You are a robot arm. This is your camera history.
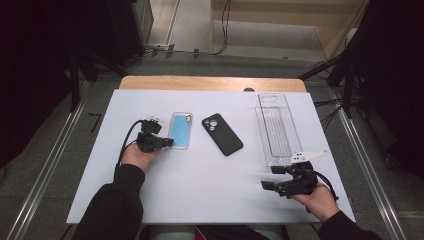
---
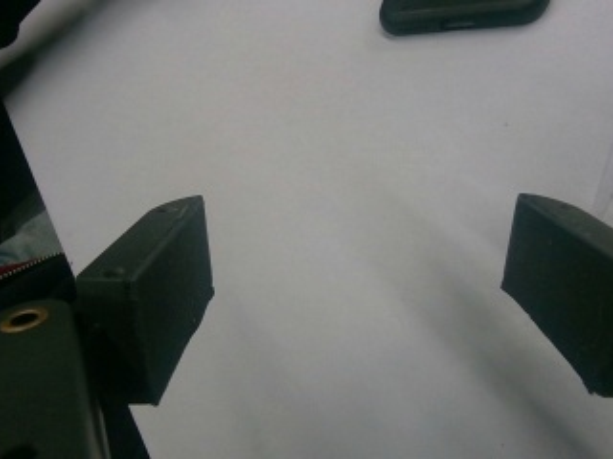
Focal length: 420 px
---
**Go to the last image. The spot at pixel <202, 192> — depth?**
0.213 m.

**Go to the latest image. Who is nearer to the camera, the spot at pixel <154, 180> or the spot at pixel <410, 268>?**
The spot at pixel <410, 268>.

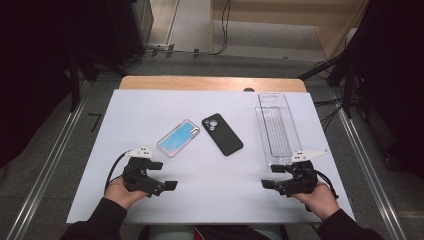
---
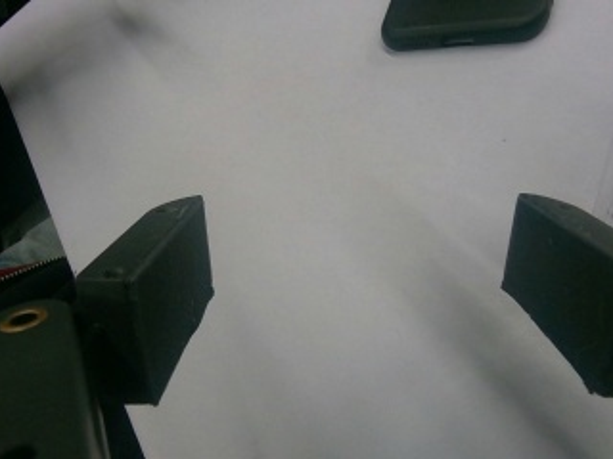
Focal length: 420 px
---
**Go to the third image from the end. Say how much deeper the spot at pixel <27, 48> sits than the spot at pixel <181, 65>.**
0.117 m.

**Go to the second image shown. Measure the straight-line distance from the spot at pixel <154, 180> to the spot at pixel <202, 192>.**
0.038 m.

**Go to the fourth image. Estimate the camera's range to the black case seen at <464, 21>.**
0.187 m.

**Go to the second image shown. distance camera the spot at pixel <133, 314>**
0.069 m.

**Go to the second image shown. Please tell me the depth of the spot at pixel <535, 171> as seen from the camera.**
0.146 m.

